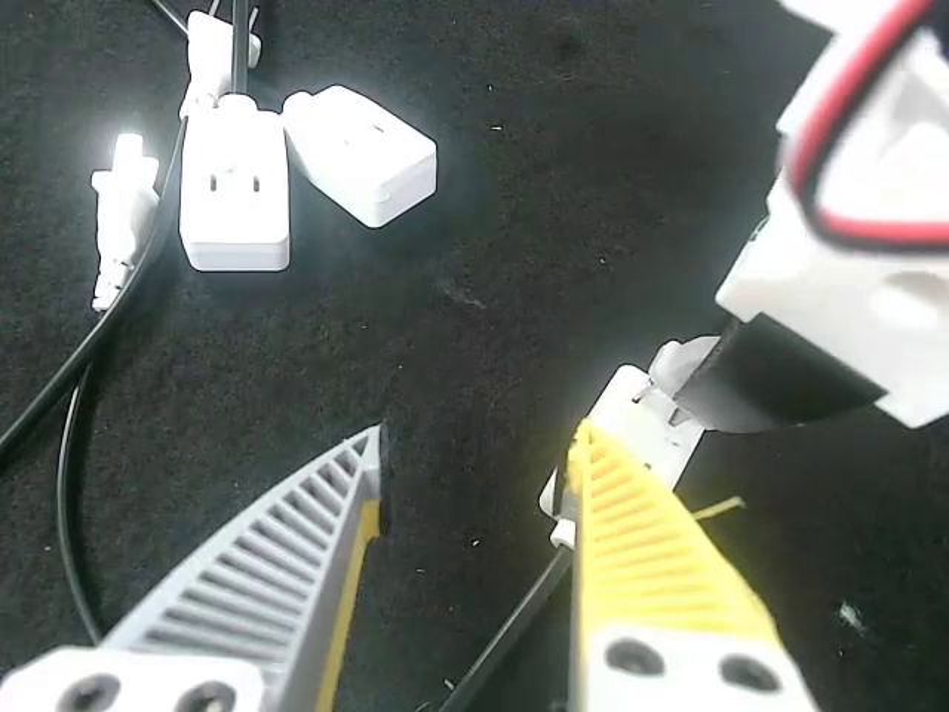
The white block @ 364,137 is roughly 3.6 centimetres across.
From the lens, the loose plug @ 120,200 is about 20.2 centimetres away.
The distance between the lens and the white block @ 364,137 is 22.1 centimetres.
